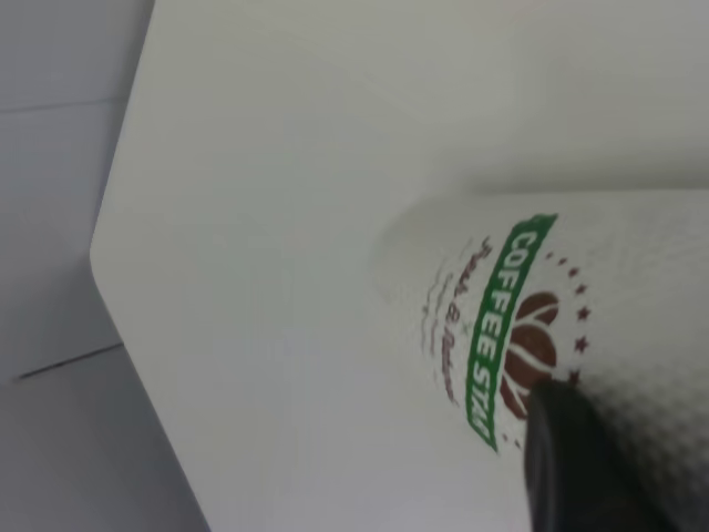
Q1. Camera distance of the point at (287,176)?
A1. about 13.0in

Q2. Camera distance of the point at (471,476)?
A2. about 11.3in

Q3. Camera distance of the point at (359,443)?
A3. about 13.7in

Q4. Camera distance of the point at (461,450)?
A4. about 11.4in

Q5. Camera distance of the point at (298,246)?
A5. about 13.4in

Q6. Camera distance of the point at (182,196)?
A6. about 16.7in

